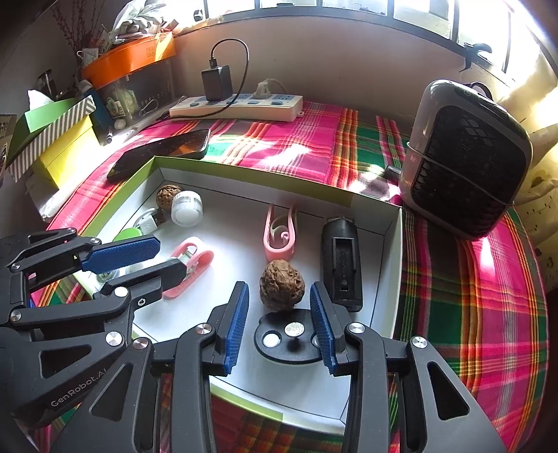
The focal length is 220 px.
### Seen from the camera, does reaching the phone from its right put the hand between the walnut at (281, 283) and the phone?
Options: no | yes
yes

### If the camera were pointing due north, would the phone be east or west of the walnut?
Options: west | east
west

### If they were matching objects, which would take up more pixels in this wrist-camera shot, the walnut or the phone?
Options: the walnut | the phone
the walnut

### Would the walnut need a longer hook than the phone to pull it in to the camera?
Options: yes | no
no

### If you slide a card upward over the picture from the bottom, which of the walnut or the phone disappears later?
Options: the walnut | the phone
the phone

